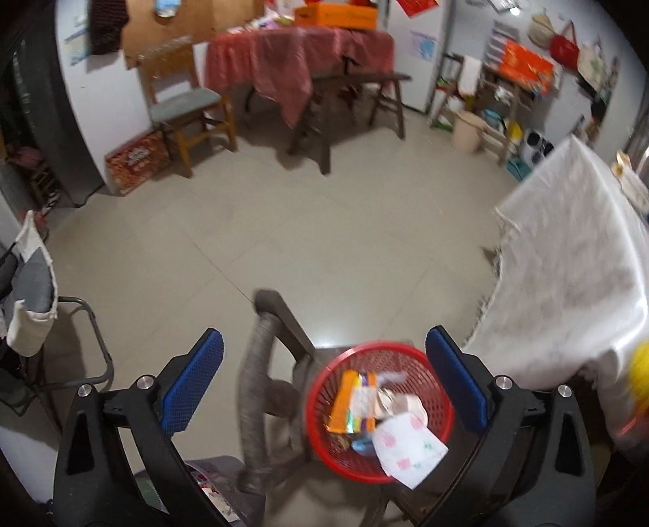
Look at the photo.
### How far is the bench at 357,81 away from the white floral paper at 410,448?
The distance is about 59.4 in.

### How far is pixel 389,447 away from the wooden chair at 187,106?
The distance is about 60.1 in.

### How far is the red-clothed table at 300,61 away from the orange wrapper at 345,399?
The distance is about 47.2 in.

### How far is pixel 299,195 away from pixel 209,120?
The distance is about 38.2 in.

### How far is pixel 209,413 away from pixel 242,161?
The distance is about 52.5 in.

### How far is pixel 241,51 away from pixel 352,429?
The distance is about 63.5 in.

